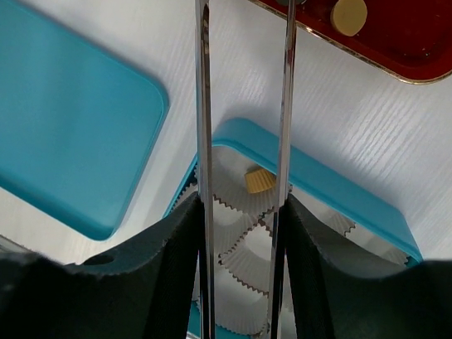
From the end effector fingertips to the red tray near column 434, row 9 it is 18.2 centimetres.
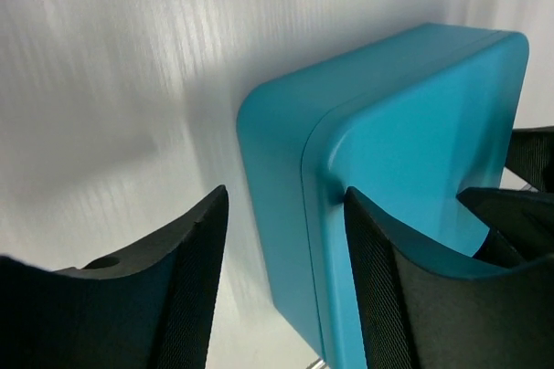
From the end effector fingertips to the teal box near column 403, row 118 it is 6.3 centimetres.
